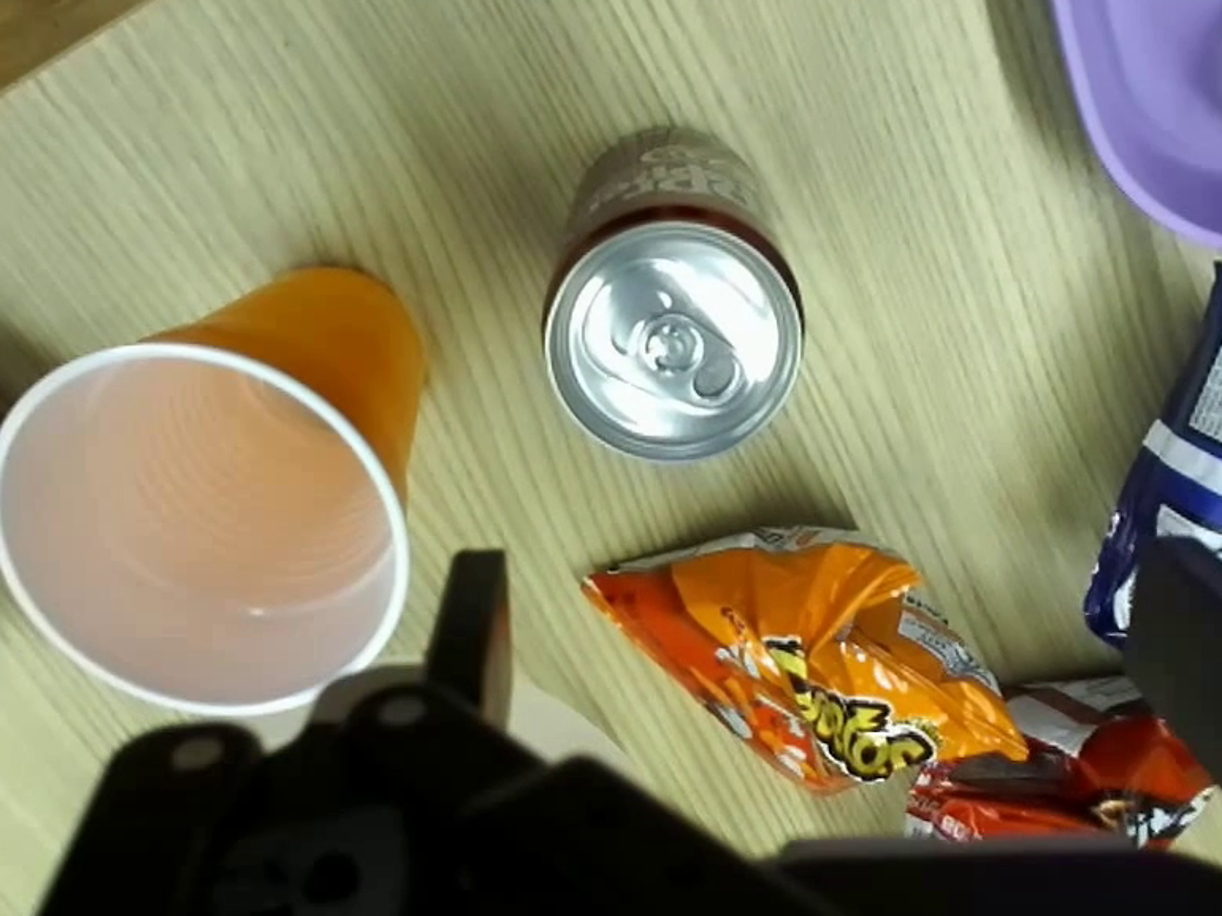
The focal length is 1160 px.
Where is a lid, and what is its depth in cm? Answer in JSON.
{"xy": [674, 332], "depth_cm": 24.2}
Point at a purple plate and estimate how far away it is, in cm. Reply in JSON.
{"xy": [1216, 184], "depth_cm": 31.7}
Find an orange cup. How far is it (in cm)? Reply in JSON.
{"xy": [202, 450], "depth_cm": 31.7}
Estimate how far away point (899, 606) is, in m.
0.355
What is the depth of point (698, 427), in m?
0.252
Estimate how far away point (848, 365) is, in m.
0.354
